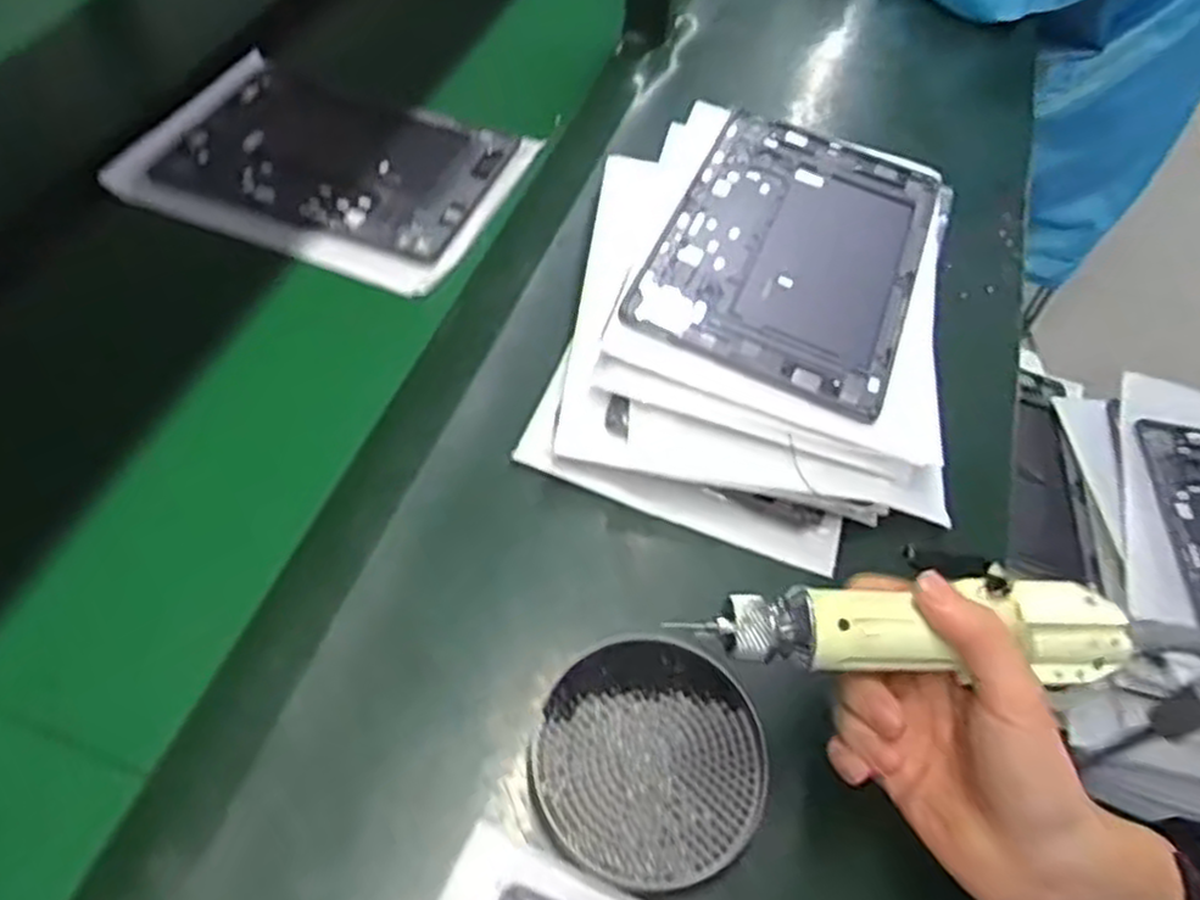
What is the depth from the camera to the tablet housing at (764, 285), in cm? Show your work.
Edges: (631, 281), (888, 386)
Real size across the view: about 19.3 cm
Size in the image = sqrt((888 - 631)^2 + (386 - 281)^2) = 278 px
Focal length: about 870 px
Distance from the camera = focal length * real size / size in the image = 870 * 19.3 / 278 = 60.4 cm
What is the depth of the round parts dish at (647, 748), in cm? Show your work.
Edges: (647, 634), (647, 895)
Real size across the view: about 13.0 cm
Size in the image = 895 - 634 = 261 px
Distance from the camera = focal length * real size / size in the image = 870 * 13.0 / 261 = 43.3 cm
